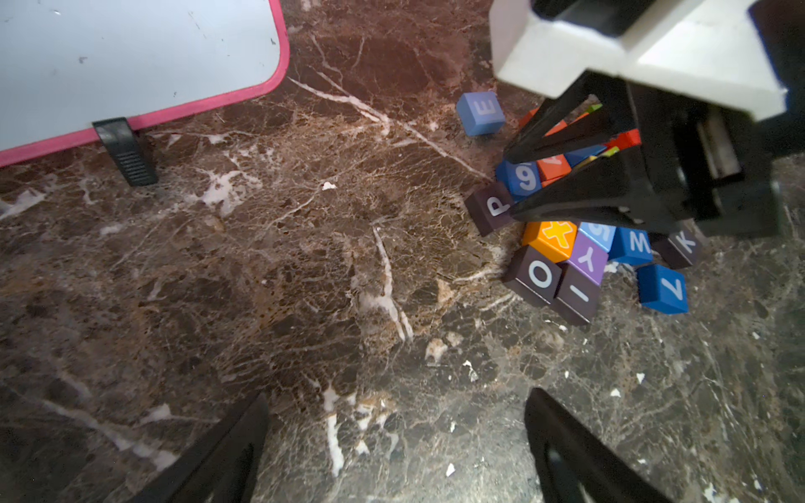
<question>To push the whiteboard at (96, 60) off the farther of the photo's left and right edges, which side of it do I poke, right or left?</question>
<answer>Left</answer>
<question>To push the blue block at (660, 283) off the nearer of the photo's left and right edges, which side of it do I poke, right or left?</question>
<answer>Left</answer>
